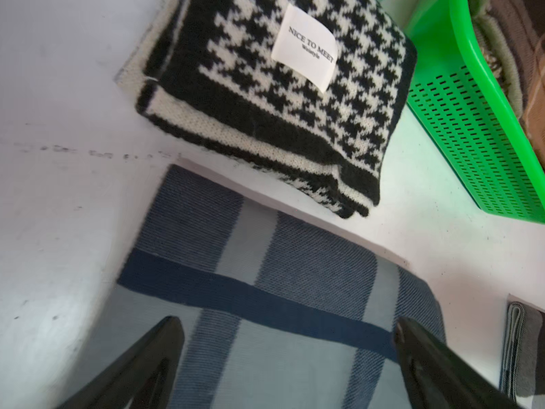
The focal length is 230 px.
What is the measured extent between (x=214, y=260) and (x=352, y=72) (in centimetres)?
17.7

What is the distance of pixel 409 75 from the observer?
0.210 metres

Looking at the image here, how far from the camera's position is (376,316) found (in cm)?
20.7

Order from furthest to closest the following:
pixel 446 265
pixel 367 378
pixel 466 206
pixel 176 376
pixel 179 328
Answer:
1. pixel 466 206
2. pixel 446 265
3. pixel 367 378
4. pixel 176 376
5. pixel 179 328

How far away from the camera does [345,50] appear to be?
0.590 feet

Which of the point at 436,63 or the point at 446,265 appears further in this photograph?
the point at 446,265

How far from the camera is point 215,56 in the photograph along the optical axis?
13.8 cm

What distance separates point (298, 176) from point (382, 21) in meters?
0.155

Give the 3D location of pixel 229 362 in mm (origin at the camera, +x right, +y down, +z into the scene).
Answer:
(-30, 104, 165)

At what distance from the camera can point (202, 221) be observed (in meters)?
0.169

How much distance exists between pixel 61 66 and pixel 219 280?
161mm

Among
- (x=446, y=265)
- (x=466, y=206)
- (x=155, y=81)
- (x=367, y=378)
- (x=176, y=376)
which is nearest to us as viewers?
(x=155, y=81)

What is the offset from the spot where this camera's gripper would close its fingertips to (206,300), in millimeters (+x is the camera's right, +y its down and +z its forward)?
(-52, 14, 68)

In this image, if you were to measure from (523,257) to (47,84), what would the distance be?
0.717 meters

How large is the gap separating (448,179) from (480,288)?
0.184 meters

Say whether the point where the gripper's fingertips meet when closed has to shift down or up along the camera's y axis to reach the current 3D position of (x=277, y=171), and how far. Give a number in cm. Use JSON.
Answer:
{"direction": "up", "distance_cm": 7.1}

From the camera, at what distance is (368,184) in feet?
0.638

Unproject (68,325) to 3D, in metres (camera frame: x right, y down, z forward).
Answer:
(-0.123, 0.068, 0.147)

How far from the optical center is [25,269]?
0.458ft

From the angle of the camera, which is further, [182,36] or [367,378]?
[367,378]

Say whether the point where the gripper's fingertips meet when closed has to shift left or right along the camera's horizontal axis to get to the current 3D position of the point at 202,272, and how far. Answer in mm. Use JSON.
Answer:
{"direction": "left", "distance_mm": 55}

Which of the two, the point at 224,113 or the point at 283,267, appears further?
the point at 283,267

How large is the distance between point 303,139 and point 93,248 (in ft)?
0.496

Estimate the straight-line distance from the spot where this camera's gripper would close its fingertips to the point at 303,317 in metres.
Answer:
0.098

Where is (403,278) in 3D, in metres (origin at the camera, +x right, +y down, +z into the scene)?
(0.135, 0.070, 0.227)

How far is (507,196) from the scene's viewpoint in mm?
287

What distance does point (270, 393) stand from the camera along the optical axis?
0.175 meters
